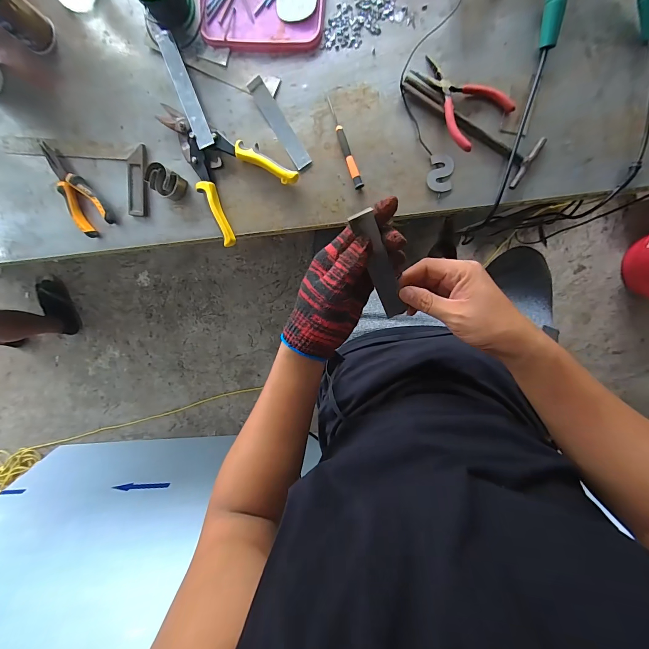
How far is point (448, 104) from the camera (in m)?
0.433
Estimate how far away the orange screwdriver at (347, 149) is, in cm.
47.9
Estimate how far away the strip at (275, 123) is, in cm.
48.4
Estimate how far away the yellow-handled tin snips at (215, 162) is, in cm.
49.0
